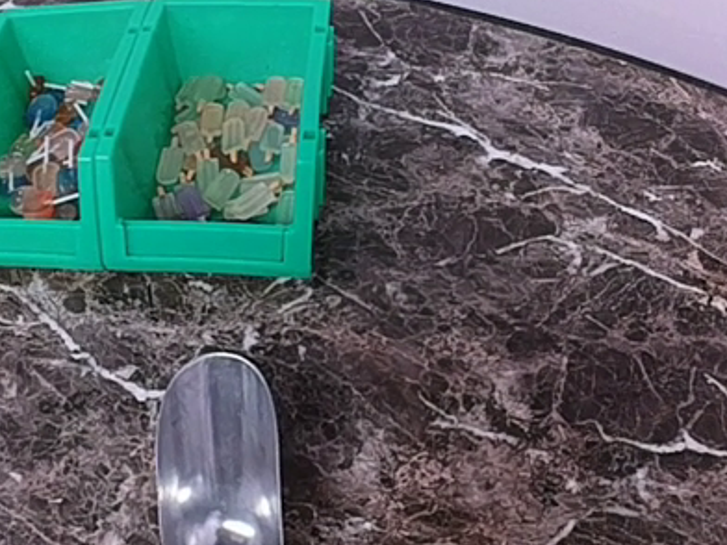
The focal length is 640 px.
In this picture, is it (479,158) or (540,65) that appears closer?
(479,158)

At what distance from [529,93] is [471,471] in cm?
28.7

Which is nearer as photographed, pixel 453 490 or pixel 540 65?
pixel 453 490

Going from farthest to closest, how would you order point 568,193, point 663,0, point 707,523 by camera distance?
point 663,0 → point 568,193 → point 707,523

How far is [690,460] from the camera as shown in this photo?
0.326m

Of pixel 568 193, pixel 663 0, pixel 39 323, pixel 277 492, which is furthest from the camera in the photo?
pixel 663 0

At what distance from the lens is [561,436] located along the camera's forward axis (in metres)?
0.334

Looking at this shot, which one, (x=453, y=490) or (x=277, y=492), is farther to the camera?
(x=453, y=490)

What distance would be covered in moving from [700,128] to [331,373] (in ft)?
1.159

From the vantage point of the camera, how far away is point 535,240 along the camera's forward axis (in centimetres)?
39.6

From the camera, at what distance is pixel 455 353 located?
1.171ft

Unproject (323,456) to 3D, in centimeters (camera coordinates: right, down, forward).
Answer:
(-2.2, 9.7, 32.6)

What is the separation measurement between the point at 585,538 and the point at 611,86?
1.138 feet

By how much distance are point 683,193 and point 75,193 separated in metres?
0.422

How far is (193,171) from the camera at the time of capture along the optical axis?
0.406 meters

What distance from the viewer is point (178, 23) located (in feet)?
1.293

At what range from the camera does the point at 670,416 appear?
34.0cm

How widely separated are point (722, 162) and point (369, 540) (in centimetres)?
38.3

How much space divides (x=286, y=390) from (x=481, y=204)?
0.173 m

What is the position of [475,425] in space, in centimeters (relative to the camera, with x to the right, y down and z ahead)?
(6.1, 8.4, 33.7)

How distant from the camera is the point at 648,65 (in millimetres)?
506

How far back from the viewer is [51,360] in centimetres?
34.6

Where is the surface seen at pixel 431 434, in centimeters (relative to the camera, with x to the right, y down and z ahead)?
(3.6, 8.7, 33.3)
